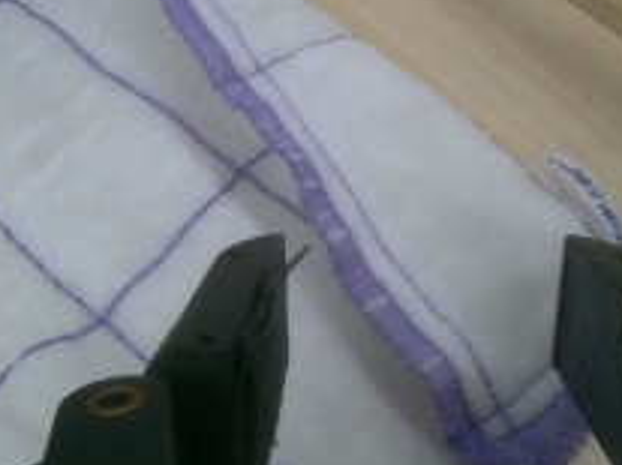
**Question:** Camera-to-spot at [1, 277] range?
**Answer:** Approx. 5.8 inches.

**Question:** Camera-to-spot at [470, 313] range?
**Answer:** Approx. 4.4 inches.

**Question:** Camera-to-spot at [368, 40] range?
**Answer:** Approx. 6.5 inches.

